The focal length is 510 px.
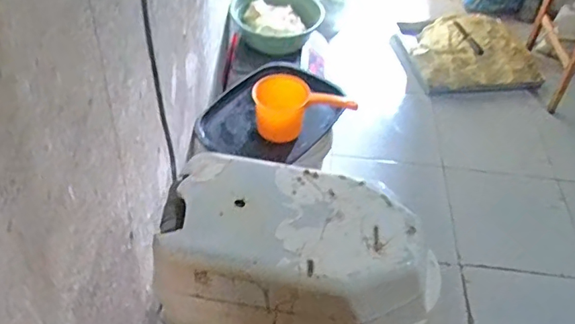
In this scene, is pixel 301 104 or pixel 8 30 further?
pixel 301 104

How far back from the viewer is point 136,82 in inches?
33.19

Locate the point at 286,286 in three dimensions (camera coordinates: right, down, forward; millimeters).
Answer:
(-1, 135, 553)

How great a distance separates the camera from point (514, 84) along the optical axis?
220.3cm

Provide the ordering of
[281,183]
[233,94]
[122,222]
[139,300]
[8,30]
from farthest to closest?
1. [233,94]
2. [139,300]
3. [122,222]
4. [281,183]
5. [8,30]

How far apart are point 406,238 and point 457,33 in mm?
2031

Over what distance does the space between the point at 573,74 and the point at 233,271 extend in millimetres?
2039

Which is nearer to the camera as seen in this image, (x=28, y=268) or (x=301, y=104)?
(x=28, y=268)

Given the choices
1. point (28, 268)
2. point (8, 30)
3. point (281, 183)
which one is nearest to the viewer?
point (8, 30)

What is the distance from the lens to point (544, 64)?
224.8 cm

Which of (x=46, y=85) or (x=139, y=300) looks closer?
(x=46, y=85)

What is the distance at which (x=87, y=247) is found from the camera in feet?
2.270

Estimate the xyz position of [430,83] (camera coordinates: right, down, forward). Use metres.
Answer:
(0.613, -0.337, 2.165)

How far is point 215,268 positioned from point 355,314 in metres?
0.161

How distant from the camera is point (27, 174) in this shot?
0.524 metres

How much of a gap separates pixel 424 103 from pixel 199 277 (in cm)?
179.3

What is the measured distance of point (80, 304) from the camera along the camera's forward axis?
68.5 centimetres

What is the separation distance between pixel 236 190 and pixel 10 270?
0.828 ft

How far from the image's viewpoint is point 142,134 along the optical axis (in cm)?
89.6

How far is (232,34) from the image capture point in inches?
67.61

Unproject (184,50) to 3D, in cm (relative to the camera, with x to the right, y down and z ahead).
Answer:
(-23.4, -25.4, 115.3)

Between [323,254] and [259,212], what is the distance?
9.2 cm

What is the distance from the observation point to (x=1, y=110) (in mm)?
469
